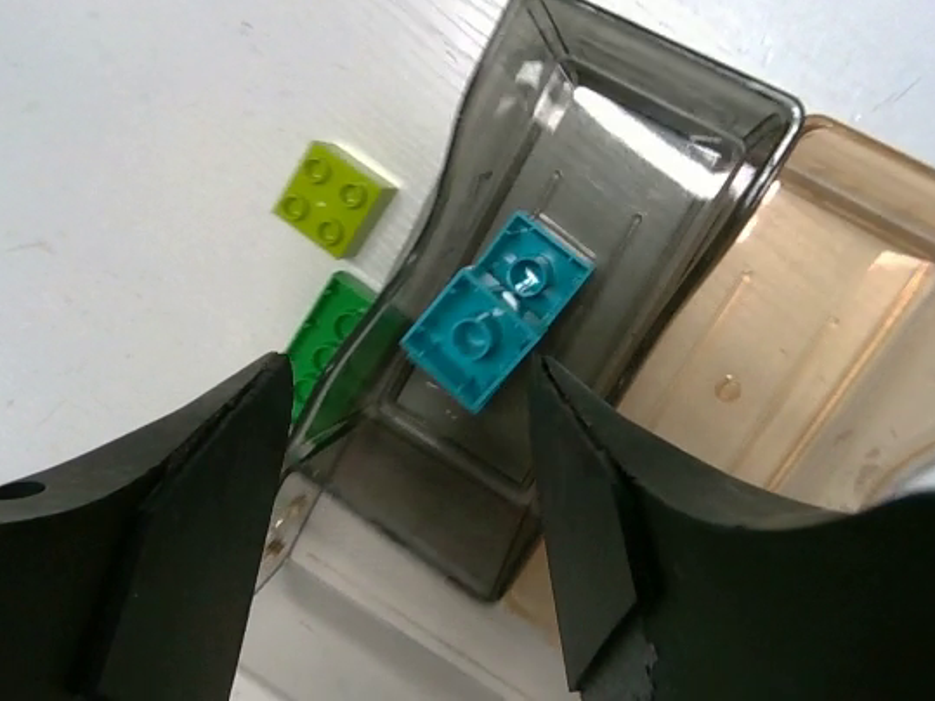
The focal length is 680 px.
<question>Find any box and give the pixel. If something is missing from the image, reply can't see it.</question>
<answer>(661, 63)</answer>
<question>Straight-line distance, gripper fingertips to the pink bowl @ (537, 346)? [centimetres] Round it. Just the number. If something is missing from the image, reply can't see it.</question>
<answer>can't see it</answer>
